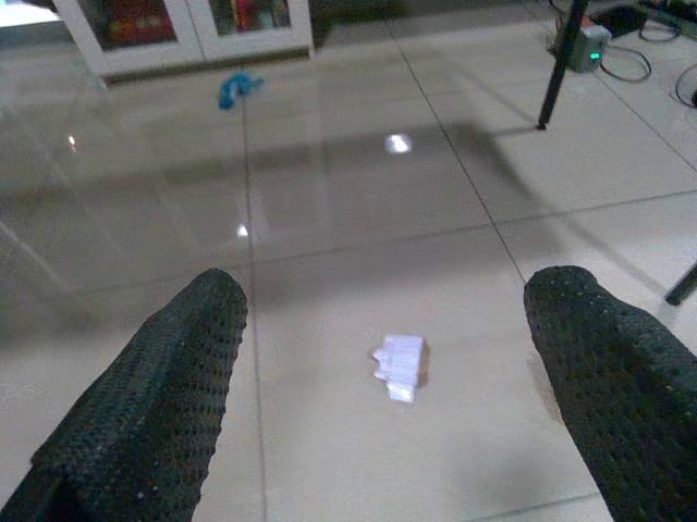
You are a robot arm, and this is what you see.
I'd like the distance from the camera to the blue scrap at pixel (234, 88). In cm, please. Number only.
132

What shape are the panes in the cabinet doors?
Rectangular

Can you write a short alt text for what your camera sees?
Two dark, textured gripper fingers hover over a shiny tiled floor with a small white item between them and a blue scrap farther off.

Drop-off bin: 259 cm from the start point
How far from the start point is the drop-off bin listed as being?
259 cm

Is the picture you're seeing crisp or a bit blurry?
A bit blurry

